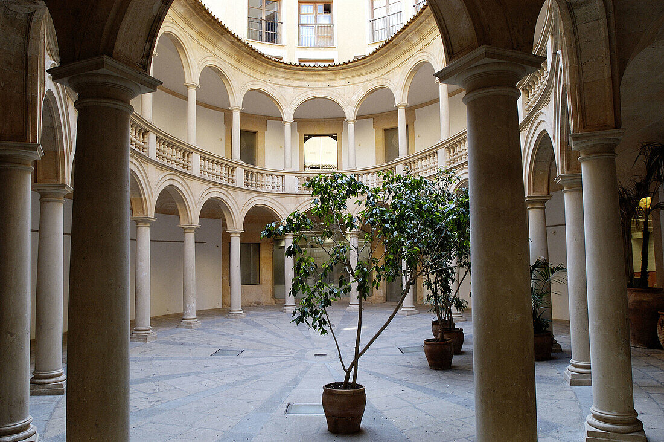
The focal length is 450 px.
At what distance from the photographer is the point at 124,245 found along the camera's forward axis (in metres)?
3.52

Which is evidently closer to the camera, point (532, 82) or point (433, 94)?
point (532, 82)

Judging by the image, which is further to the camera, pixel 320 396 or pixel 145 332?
pixel 145 332

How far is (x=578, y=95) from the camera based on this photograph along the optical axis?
4.80 metres

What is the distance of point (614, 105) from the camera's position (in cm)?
472

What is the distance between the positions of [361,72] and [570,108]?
14.1 m

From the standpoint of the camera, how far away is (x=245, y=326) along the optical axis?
45.7ft

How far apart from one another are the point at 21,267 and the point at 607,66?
6611 millimetres

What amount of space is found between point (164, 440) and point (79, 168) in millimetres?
3193

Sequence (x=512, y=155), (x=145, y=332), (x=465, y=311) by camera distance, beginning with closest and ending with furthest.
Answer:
(x=512, y=155) < (x=145, y=332) < (x=465, y=311)

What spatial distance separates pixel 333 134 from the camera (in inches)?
848

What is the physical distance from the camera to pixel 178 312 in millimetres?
18188

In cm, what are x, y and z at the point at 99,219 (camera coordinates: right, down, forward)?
(-175, -1, 342)

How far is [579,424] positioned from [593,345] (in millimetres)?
1148

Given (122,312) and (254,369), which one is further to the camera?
(254,369)

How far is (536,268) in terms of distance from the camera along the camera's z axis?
8344 mm

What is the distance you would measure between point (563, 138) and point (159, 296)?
14839 millimetres

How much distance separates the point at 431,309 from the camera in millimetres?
11055

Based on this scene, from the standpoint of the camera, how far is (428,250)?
6.98 m

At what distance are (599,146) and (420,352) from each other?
6002 mm

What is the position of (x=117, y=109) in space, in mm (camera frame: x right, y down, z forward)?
(-1710, -885, 3613)

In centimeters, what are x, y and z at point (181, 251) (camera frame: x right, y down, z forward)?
(-605, 124, 1830)

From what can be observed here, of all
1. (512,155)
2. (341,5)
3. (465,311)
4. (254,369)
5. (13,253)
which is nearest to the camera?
(512,155)
